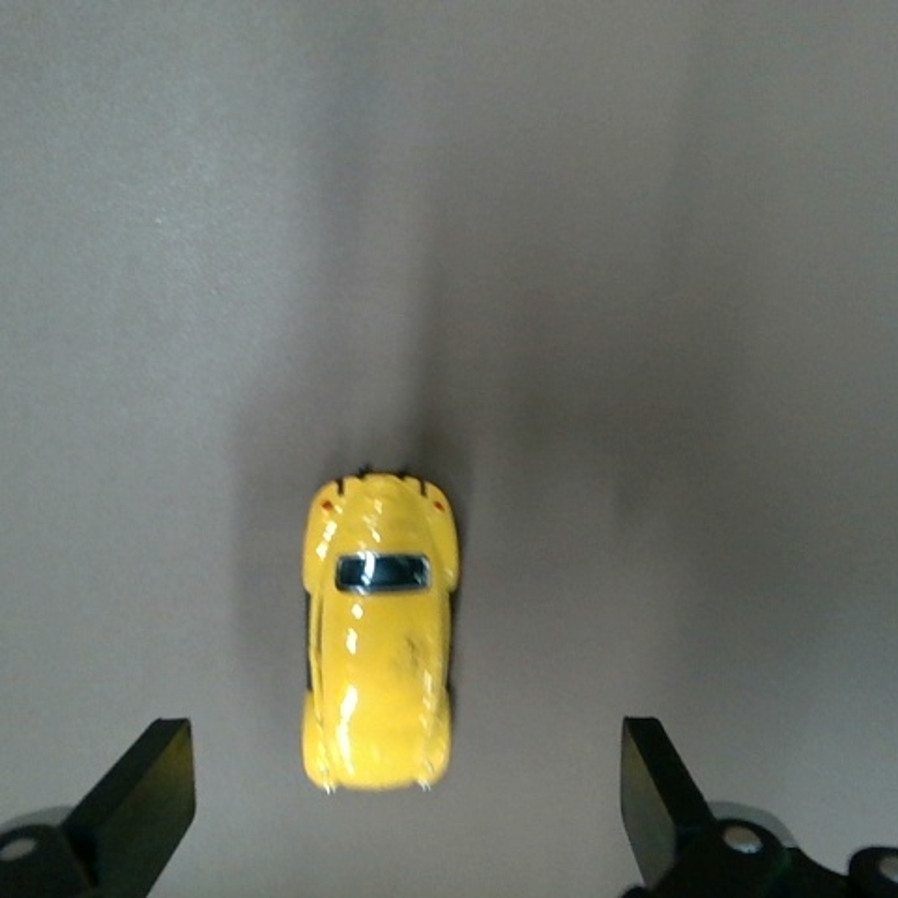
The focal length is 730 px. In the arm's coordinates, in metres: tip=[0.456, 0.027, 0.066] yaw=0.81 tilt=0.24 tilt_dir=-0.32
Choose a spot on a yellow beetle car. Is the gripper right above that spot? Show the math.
Yellow beetle car: at (380, 543)
Where the gripper would land: (402, 642)
Gap right in the picture ≈ -0.004 m
Gap up in the picture ≈ 0.026 m
Picture right, in the arm's axes = (cos(yaw), sin(yaw)) = (cos(0.81), sin(0.81)) = (0.689, 0.724)
Picture up, in the arm's axes = (-sin(yaw), cos(yaw)) = (-0.724, 0.689)
Move = gap right · picture right + gap up · picture up = -0.004 · (0.689, 0.724) + 0.026 · (-0.724, 0.689) = (-0.022, 0.015) m
Goal = tip + move = (0.456, 0.027) + (-0.022, 0.015) = (0.434, 0.042) m
Distance to move = √((-0.022)² + 0.015²) = 0.027 m
Lined up (within 0.02 m)? 0.027 ≥ 0.02, so no
